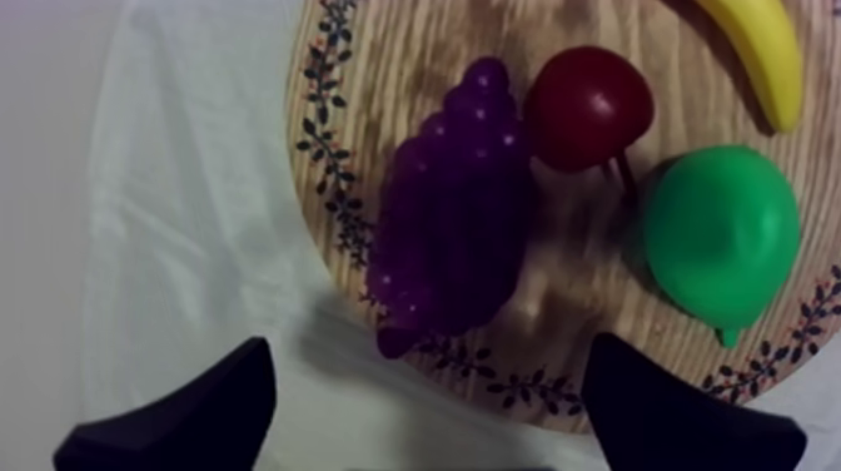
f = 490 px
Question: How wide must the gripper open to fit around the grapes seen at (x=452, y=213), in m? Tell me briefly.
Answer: Measured across, the grapes seen at (x=452, y=213) comes to 0.067m.

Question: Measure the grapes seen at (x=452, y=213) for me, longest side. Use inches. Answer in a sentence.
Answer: Judging from the image, the grapes seen at (x=452, y=213) is about 4.9in long.

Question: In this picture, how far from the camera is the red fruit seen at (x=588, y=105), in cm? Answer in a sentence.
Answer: The z-distance from the camera to the red fruit seen at (x=588, y=105) is 16.9cm.

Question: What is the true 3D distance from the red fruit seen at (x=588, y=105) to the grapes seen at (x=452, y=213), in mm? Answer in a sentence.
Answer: In the real scene, the red fruit seen at (x=588, y=105) and the grapes seen at (x=452, y=213) are separated by 70mm, point to point.

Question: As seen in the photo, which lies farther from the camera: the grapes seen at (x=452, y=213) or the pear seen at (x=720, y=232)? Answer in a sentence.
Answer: Checking the grapes seen at (x=452, y=213) against the pear seen at (x=720, y=232), the farther from the camera turns out to be the grapes.

